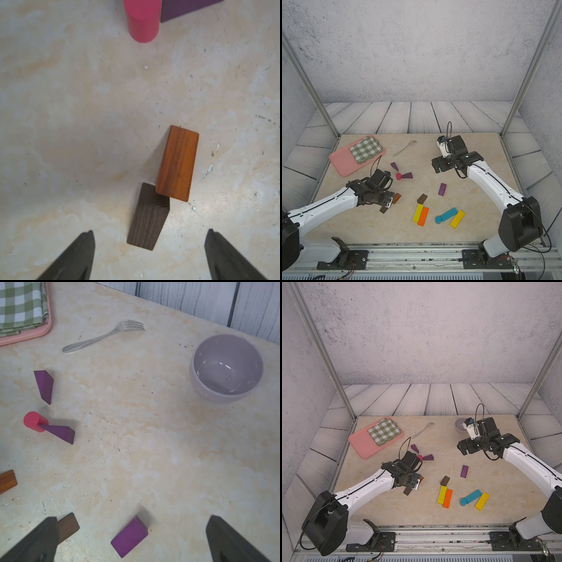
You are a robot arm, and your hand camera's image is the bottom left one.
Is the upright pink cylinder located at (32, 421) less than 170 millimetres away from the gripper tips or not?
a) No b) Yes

a) No

